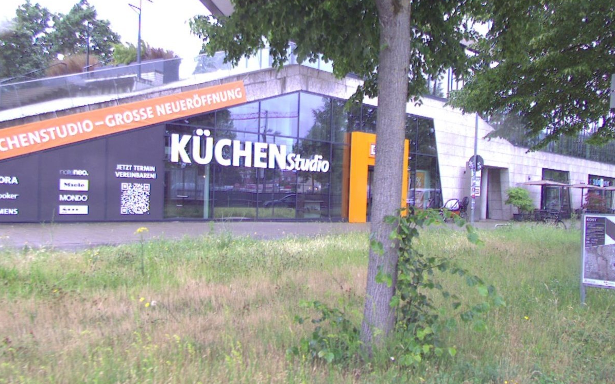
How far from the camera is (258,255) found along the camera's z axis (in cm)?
909

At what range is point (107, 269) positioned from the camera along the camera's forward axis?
7156 mm

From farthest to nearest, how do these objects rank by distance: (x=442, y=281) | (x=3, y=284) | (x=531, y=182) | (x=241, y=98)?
(x=531, y=182)
(x=241, y=98)
(x=442, y=281)
(x=3, y=284)

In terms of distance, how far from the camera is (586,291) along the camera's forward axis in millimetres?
6610

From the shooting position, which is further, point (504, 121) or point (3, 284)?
point (504, 121)

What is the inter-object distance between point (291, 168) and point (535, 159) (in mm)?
23799

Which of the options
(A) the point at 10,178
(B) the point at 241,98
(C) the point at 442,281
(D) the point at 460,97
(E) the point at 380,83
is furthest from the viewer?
(B) the point at 241,98

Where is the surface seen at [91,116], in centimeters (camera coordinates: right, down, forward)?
(-683, -229, 1580)

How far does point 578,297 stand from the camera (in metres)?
7.30

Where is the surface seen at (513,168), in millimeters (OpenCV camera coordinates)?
(13702, -1483, 35202)

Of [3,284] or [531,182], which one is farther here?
[531,182]

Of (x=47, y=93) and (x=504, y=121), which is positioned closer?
(x=504, y=121)

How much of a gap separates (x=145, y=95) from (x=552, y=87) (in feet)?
39.6

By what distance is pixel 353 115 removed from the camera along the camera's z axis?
41.4 m

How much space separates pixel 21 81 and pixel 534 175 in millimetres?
33627

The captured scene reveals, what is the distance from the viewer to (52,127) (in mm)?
15029

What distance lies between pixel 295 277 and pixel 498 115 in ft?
31.8

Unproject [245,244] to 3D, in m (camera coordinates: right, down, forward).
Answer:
(-1.33, 1.08, 10.79)

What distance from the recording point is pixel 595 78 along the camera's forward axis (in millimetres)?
12817

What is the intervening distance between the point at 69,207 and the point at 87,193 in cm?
67

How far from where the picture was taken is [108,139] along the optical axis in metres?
16.1

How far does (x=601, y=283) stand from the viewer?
6631 millimetres

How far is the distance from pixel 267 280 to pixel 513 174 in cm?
3193
